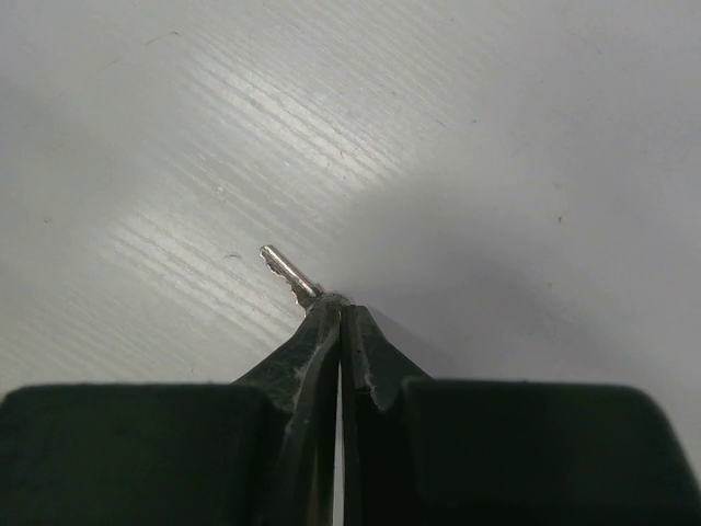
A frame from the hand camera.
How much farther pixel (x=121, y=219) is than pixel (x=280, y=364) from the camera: 0.07 m.
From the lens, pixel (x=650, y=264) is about 0.15 m away.
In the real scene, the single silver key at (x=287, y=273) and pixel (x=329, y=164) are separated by 0.04 m, point to point.
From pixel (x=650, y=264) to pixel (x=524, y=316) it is 0.05 m.
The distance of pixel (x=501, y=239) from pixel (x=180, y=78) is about 0.13 m.
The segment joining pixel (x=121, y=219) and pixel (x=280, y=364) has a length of 0.11 m.
